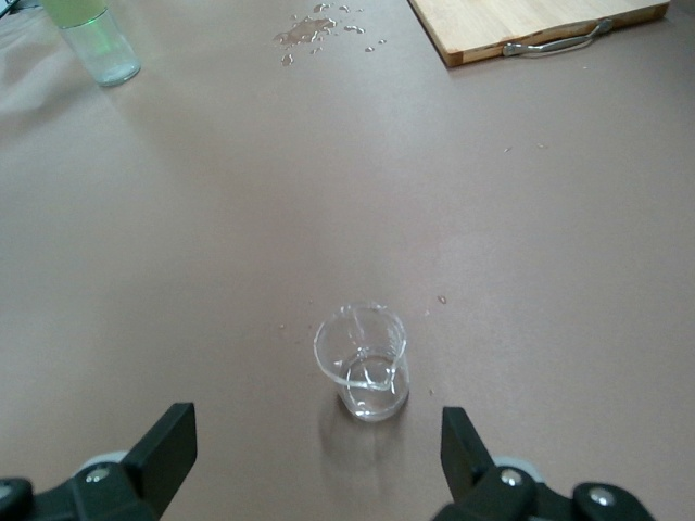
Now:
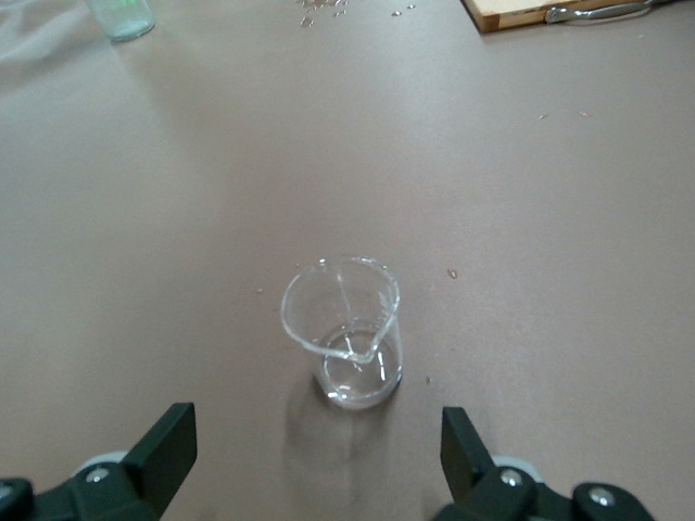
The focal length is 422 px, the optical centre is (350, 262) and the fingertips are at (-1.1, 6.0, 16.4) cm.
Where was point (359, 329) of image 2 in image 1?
[372, 353]
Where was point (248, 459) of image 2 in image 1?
[293, 469]
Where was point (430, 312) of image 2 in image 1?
[427, 334]
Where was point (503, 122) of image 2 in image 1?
[473, 156]
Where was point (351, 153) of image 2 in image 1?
[344, 193]
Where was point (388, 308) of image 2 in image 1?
[396, 341]
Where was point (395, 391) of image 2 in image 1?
[406, 403]
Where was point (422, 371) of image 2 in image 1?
[425, 385]
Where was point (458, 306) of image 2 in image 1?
[449, 328]
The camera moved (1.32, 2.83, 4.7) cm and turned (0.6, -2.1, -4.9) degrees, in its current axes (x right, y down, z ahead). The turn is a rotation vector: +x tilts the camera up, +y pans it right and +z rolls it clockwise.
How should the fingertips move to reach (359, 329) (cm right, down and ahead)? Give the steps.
Same point in image 1: (372, 353)
Lens distortion: small
Without the rotation = (372, 353) rotated by (-0.6, 2.1, 4.9) degrees = (380, 360)
Shift in y = 360 - 329 = 31 px
Pixels from centre = 360 - 262 = 98 px
Depth = (focal length * move down - pixels from centre * move ahead) / shift = (422 * 2.83 - 98 * 4.7) / 31 = (1194.26 - 460.6) / 31 = 733.66 / 31 = 23.7 cm
Right of the camera = (x - centre x) * depth / focal length = (359 - 350) * 23.7 / 422 = 0.5 cm
Down from the camera = (y - centre y) * depth / focal length = (329 - 262) * 23.7 / 422 = 3.8 cm
Offset = (right, down, depth) - fingertips = (0.5, 3.8, 23.7) - (-1.1, 6.0, 16.4) = (1.6, -2.2, 7.3) cm
Between the fingers? no
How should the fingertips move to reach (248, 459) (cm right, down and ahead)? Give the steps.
Same point in image 1: (293, 469)
Lens distortion: small
Without the rotation = (293, 469) rotated by (-0.6, 2.1, 4.9) degrees = (291, 468)
Shift in x = 291 - 248 = 43 px
Pixels from centre = 291 - 350 = -59 px
Depth = (focal length * move right - pixels from centre * move ahead) / shift = (422 * 1.32 - (-59) * 4.7) / 43 = (557.04 - (-277.3)) / 43 = 834.34 / 43 = 19.4 cm
Right of the camera = (x - centre x) * depth / focal length = (248 - 350) * 19.4 / 422 = -4.7 cm
Down from the camera = (y - centre y) * depth / focal length = (459 - 262) * 19.4 / 422 = 9.1 cm
Offset = (right, down, depth) - fingertips = (-4.7, 9.1, 19.4) - (-1.1, 6.0, 16.4) = (-3.6, 3.1, 3.0) cm
Between the fingers? no
